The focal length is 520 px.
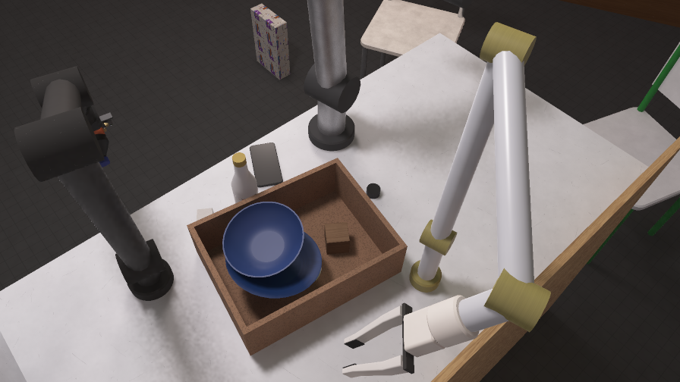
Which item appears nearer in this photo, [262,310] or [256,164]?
[262,310]

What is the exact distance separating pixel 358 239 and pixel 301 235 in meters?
0.208

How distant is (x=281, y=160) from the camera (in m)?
1.466

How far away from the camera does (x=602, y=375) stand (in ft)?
6.751

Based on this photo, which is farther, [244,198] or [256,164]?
[256,164]

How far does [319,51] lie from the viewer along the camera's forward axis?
48.50 inches

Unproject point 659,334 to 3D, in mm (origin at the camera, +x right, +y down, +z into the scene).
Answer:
(1316, 593, 2165)

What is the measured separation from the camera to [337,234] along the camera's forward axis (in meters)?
1.256

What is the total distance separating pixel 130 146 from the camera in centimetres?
270.4

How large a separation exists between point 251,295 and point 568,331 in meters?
1.526

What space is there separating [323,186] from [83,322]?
63.9 centimetres

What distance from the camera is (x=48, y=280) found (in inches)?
48.39

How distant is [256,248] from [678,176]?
70.07 inches

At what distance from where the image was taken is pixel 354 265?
1.269 metres

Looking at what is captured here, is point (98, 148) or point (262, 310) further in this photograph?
point (262, 310)

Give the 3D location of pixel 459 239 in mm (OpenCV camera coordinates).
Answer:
(302, 122, 1326)

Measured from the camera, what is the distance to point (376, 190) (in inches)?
54.51
